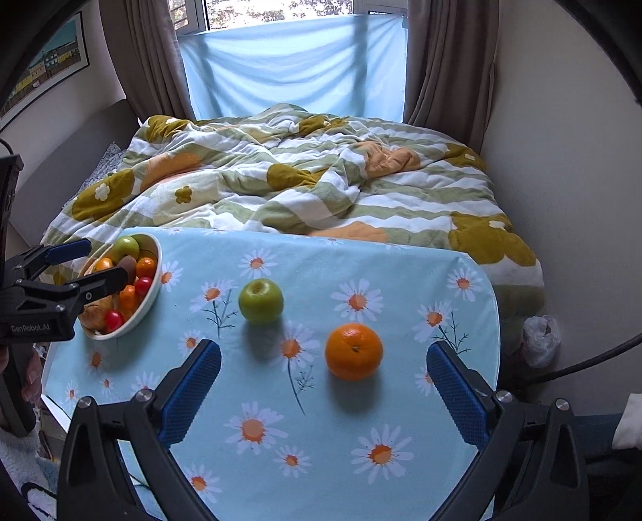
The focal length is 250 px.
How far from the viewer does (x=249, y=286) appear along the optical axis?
0.873ft

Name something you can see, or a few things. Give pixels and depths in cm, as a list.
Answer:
- cream bowl [154, 284]: 28.1 cm
- loose green apple [261, 299]: 25.1 cm
- counter [402, 472]: 18.1 cm
- loose orange [352, 352]: 21.9 cm

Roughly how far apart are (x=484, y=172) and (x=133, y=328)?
1.18 meters

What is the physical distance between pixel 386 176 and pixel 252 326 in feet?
2.21

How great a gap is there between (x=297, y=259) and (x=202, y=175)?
0.62 m

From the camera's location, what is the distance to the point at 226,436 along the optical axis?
0.686ft

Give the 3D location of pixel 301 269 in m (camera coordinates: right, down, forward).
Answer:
(-0.026, -0.005, 0.328)

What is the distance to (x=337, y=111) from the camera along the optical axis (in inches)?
48.12

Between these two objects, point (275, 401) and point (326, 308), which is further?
point (326, 308)

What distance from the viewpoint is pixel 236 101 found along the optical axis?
3.932 feet

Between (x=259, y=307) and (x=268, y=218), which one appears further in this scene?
(x=268, y=218)

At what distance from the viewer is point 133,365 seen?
0.819 ft

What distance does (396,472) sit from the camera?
0.18m

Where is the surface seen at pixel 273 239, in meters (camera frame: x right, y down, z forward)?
(-0.071, -0.052, 0.363)

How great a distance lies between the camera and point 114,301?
0.903 feet

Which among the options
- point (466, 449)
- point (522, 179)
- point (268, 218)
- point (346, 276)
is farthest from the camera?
point (522, 179)

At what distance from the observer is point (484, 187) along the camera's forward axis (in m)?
0.65

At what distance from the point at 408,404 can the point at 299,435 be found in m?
0.12
